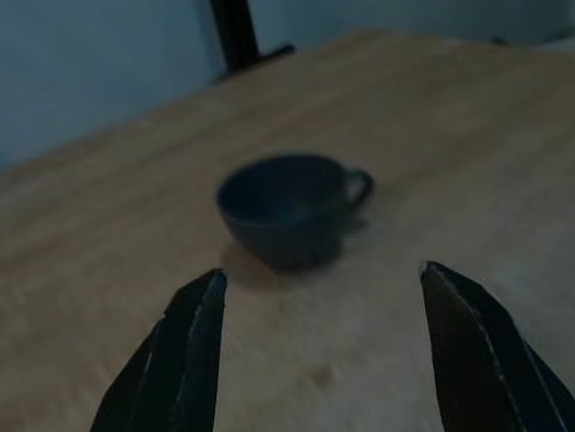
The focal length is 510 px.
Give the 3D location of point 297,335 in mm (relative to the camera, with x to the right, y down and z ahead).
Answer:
(6, 73, 314)

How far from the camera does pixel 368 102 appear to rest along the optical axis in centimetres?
60.1

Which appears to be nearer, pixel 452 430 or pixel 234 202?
pixel 452 430

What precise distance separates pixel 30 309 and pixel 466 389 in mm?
377

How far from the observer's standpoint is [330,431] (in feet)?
0.839

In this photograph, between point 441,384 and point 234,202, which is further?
point 234,202

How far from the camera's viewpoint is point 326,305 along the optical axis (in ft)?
1.090

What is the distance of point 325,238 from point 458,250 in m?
0.094

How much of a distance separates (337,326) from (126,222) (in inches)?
9.70

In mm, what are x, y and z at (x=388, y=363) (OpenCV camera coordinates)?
(56, 82, 284)

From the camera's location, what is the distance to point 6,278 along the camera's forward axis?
42.7 centimetres

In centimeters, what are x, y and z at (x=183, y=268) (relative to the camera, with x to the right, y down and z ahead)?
(-8.0, 4.1, 39.4)

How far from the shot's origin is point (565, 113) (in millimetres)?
494

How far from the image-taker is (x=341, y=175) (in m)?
0.362

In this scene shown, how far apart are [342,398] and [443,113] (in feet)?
1.194

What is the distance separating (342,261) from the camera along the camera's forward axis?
0.367m

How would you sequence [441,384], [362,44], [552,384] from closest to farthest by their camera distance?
[552,384] < [441,384] < [362,44]

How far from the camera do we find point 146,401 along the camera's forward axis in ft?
0.232

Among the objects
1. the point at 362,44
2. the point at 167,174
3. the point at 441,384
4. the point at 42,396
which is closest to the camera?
the point at 441,384

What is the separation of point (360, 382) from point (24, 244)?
0.346m

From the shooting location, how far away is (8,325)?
374 millimetres

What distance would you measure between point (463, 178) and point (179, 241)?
0.243 metres
